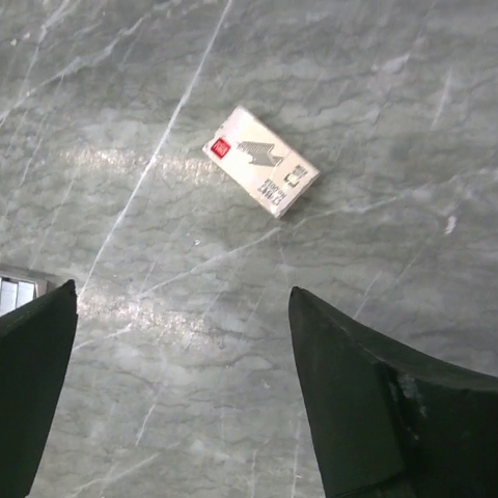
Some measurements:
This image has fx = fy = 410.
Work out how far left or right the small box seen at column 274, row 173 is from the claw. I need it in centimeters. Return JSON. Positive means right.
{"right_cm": 4.4}
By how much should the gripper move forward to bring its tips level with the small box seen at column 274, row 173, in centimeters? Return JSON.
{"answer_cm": 7.8}
